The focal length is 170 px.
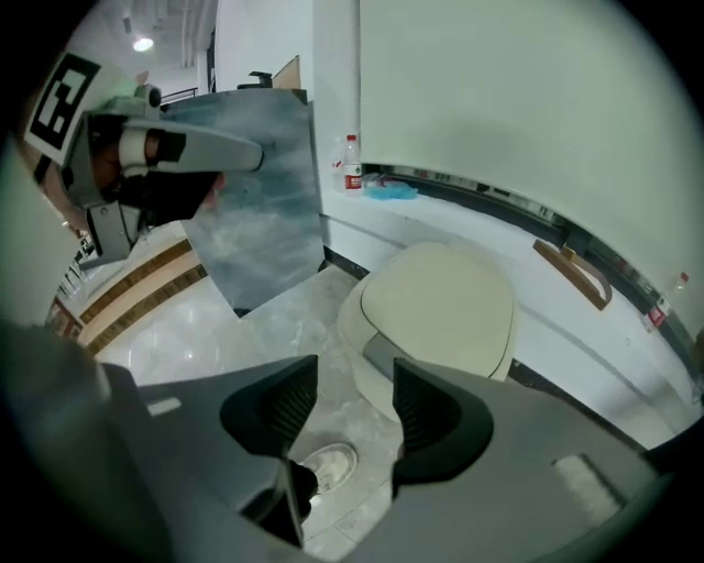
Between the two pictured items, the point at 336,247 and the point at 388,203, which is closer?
the point at 388,203

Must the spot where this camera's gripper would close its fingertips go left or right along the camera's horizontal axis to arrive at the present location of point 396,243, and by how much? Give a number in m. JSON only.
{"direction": "right", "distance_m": 0.150}

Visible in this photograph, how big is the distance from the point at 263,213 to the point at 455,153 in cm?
69.2

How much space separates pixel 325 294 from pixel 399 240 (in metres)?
0.415

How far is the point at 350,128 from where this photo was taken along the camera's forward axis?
0.570 metres

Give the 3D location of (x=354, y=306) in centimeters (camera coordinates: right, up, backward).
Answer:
(0.1, -3.7, -21.3)

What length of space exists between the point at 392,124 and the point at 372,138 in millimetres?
110

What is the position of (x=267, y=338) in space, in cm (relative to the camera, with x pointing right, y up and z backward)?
(-33.5, -23.3, -58.3)

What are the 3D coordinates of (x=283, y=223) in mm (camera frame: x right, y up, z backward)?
(-281, 216, -612)

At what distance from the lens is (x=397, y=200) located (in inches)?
22.79

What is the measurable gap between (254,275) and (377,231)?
51.5 centimetres

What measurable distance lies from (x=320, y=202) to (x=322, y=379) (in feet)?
2.305

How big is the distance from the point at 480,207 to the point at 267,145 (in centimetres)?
78.6

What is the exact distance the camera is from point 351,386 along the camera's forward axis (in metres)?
0.453

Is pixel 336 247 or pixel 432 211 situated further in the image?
pixel 336 247

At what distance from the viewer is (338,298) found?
732 millimetres

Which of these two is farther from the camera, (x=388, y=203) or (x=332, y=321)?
(x=332, y=321)

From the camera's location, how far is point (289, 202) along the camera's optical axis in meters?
0.587

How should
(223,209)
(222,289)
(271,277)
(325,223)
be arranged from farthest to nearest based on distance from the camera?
(325,223) → (271,277) → (222,289) → (223,209)

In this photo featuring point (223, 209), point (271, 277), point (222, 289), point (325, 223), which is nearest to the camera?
point (223, 209)

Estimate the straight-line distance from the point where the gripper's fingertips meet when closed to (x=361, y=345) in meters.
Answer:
0.076

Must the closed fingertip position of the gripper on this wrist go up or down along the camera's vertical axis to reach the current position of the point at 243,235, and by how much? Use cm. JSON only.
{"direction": "up", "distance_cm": 20.3}

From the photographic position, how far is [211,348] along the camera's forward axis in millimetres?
532

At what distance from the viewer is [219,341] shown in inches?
21.96

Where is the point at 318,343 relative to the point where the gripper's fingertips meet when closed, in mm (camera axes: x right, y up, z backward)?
(-122, -184, -464)

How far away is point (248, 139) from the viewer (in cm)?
36.5

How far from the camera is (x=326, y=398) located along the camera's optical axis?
42.6 cm
